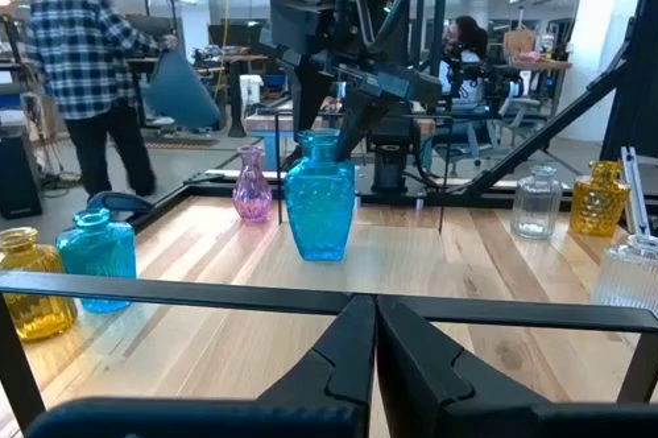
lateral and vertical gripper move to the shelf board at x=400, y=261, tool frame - 67 mm to the right, 157 mm down
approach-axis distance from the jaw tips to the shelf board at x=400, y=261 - 410 mm
